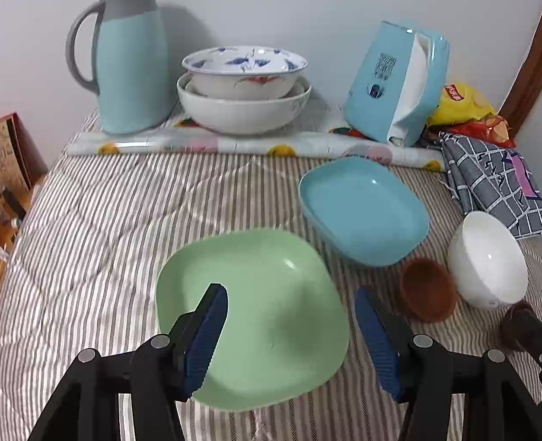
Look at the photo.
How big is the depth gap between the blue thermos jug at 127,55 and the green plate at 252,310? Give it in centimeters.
~4.9 cm.

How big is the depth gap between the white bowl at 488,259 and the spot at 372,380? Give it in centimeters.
~6.1 cm.

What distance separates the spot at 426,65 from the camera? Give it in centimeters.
~26.1 cm.

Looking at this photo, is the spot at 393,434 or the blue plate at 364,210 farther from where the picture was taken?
The blue plate at 364,210.

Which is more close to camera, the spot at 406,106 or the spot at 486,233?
The spot at 486,233.

